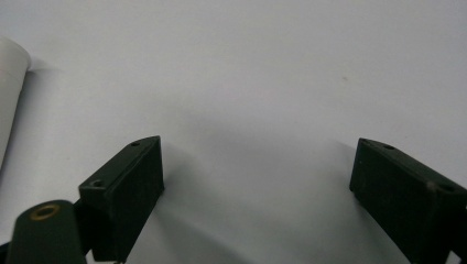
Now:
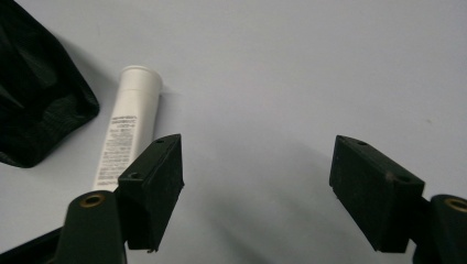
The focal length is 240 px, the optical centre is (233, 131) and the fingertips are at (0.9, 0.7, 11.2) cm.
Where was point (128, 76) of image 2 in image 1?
out of view
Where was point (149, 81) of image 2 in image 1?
[3, 55]
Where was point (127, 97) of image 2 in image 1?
out of view
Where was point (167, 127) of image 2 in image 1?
[39, 109]
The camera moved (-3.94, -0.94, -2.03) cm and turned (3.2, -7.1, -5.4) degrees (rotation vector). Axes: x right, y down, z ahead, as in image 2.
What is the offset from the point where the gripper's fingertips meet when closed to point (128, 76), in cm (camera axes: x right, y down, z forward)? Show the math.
Match in image 1: out of view, so can't triangulate
Estimated depth ≈ 14.1 cm
Right of the camera = (x - centre x) × depth / focal length = (128 - 233) × 14.1 / 240 = -6.2 cm
Down from the camera = (y - centre y) × depth / focal length = (76 - 131) × 14.1 / 240 = -3.2 cm
From the fingertips = (right, down, depth) - fingertips = (-6.2, -3.2, 14.1) - (0.9, 0.7, 11.2) = (-7.1, -3.9, 2.9) cm
Between the fingers? no
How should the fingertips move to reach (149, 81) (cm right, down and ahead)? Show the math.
Match in image 1: (3, 55)
Lens distortion: small
Without the rotation = (3, 55) rotated by (-3.2, 7.1, 5.4) degrees = (64, 59)
Parallax in x = 64 - 149 = -85 px
Pixels from centre = 64 - 233 = -169 px
Depth = (focal length × move right - pixels from centre × move ahead) / parallax = (240 × (-3.94) - (-169) × (-2.03)) / (-85) = (-945.6 - 343.07) / (-85) = -1288.67 / (-85) = 15.2 cm
Right of the camera = (x - centre x) × depth / focal length = (149 - 233) × 15.2 / 240 = -5.3 cm
Down from the camera = (y - centre y) × depth / focal length = (81 - 131) × 15.2 / 240 = -3.2 cm
From the fingertips = (right, down, depth) - fingertips = (-5.3, -3.2, 15.2) - (0.9, 0.7, 11.2) = (-6.2, -3.9, 4.0) cm
Between the fingers? no
